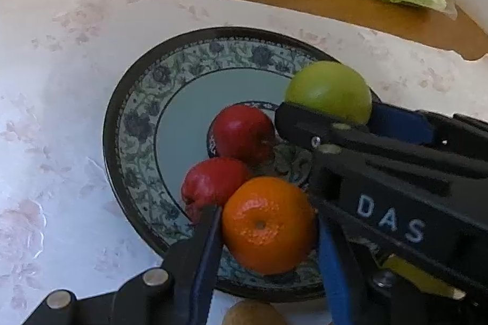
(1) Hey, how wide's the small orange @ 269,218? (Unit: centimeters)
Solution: 3.1 cm
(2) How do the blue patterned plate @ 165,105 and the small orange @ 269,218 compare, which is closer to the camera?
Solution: the small orange
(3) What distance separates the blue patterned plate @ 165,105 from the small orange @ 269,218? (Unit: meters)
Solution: 0.102 m
